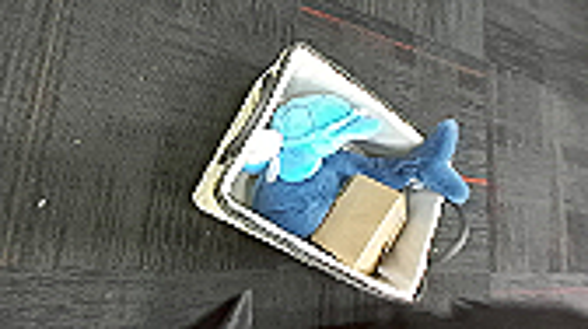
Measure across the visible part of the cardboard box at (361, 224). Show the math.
True size ≈ 13.1 cm
Edges: (341, 257), (386, 186)
Size in the image = √((386 − 341)² + (257 − 186)²) = 84 px
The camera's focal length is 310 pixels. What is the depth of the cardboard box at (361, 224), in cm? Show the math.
Depth = focal length × true size / size in the image = 310 × 13.1 / 84 = 48.3 cm
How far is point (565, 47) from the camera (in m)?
1.17
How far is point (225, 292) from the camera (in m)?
0.57
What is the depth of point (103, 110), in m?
0.52
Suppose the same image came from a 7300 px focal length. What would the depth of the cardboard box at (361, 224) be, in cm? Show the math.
Depth = focal length × true size / size in the image = 7300 × 13.1 / 84 = 1138.5 cm
